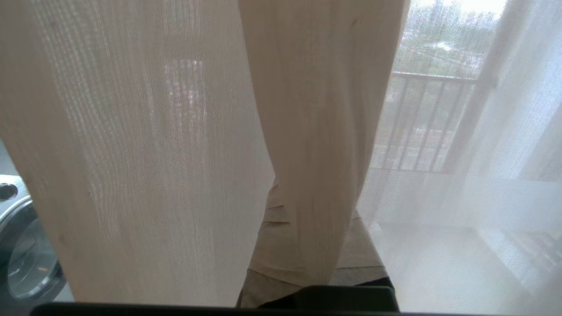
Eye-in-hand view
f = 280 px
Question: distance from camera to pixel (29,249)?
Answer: About 105.6 cm.

